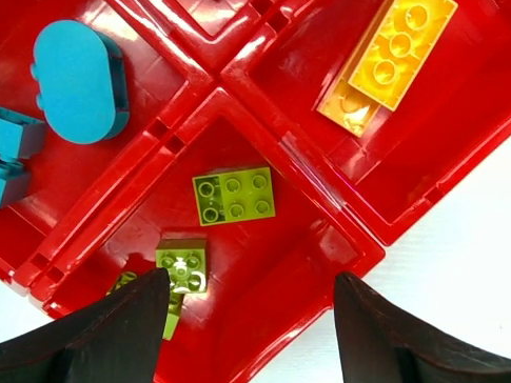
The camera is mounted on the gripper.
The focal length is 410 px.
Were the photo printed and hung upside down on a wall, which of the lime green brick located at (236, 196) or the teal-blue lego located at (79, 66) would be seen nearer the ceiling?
the lime green brick

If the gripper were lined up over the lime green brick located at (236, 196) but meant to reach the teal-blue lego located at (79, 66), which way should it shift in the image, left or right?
left

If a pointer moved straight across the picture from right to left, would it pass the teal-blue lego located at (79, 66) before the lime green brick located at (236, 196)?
no

